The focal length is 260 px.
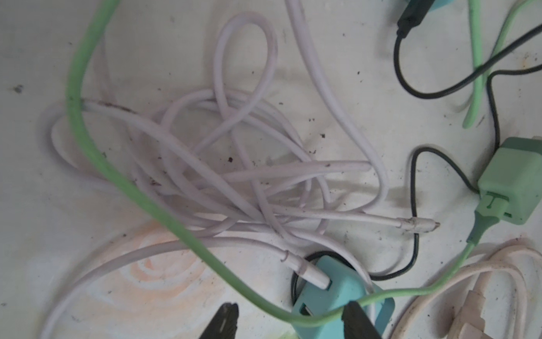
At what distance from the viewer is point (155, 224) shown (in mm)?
122

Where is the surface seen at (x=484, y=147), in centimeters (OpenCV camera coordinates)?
(16.2, -1.6, 18.6)

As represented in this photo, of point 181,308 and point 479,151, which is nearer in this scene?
point 181,308

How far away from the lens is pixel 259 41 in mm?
125

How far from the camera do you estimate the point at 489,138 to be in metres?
0.186

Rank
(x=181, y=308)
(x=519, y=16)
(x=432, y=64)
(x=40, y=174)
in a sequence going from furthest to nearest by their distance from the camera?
(x=519, y=16) → (x=432, y=64) → (x=181, y=308) → (x=40, y=174)

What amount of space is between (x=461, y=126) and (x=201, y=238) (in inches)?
7.23

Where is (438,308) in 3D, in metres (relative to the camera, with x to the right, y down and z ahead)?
(0.131, 0.101, 0.194)

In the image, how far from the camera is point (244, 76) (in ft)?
0.409

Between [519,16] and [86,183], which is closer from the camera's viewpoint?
[86,183]

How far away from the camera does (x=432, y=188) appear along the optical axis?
17.4 cm

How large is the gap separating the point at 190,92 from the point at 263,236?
0.242 ft

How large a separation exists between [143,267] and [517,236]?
0.962 feet

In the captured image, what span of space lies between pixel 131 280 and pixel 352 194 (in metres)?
0.120

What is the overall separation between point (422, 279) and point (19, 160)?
9.15 inches

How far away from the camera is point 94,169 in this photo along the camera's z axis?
11.2cm

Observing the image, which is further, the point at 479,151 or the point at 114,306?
the point at 479,151

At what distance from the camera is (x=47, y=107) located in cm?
10.4

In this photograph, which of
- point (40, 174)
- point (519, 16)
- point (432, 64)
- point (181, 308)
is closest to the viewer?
point (40, 174)

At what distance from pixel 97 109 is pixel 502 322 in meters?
0.341

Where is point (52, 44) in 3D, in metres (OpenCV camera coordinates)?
(-0.079, -0.043, 0.102)

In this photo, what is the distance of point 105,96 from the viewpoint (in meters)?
0.109

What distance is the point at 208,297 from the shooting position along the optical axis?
0.439 ft
